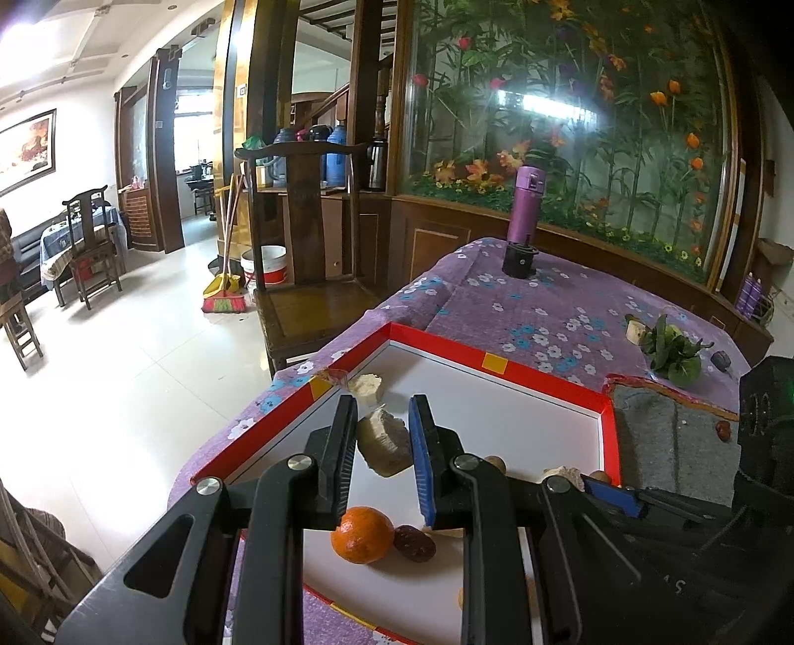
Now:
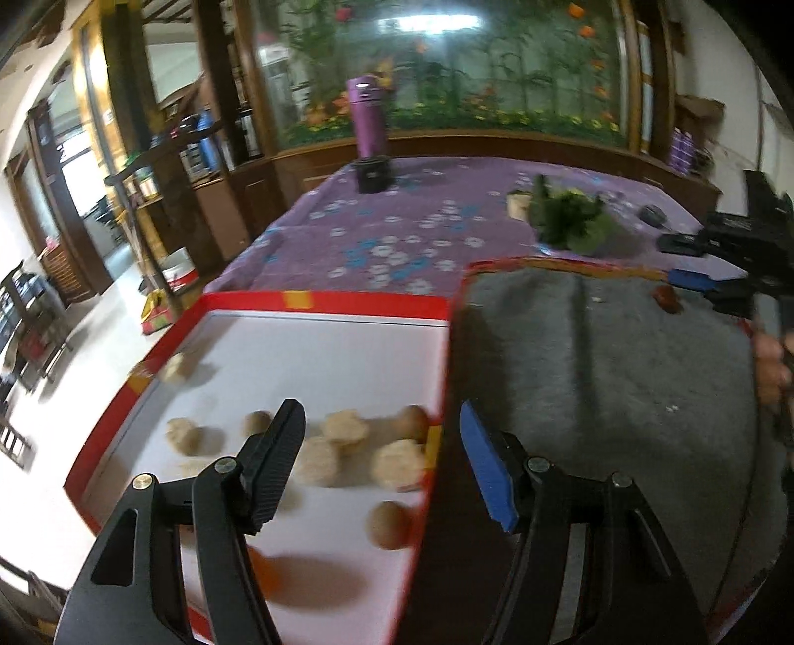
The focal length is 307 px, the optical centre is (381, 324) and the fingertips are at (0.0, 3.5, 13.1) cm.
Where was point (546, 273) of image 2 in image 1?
[657, 395]
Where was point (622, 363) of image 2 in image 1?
[695, 470]
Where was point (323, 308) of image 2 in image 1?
[513, 379]
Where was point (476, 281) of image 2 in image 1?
[614, 389]
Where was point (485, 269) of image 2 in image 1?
[619, 381]
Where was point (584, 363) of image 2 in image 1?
[676, 465]
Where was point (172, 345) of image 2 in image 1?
[354, 360]
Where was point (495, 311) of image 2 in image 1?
[631, 416]
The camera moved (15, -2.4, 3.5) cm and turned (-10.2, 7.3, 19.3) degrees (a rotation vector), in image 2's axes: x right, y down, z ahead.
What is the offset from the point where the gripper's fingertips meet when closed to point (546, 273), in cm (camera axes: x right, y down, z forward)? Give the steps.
In image 1: (657, 395)
Lens distortion: too large to triangulate
Depth ≈ 26.4 cm
Right of the camera ≈ 16.0 cm
Down from the camera ≈ -5.0 cm
Offset = (right, down, depth) − fingertips = (16.0, -5.0, 26.4) − (0.0, 3.5, 13.1) = (16.0, -8.5, 13.3) cm
Between the fingers? no
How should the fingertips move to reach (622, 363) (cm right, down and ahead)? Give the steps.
In image 1: (695, 470)
Lens distortion: too large to triangulate
Depth ≈ 18.5 cm
Right of the camera ≈ 19.0 cm
Down from the camera ≈ 3.0 cm
Offset = (right, down, depth) − fingertips = (19.0, 3.0, 18.5) − (0.0, 3.5, 13.1) = (19.0, -0.5, 5.4) cm
Between the fingers? no
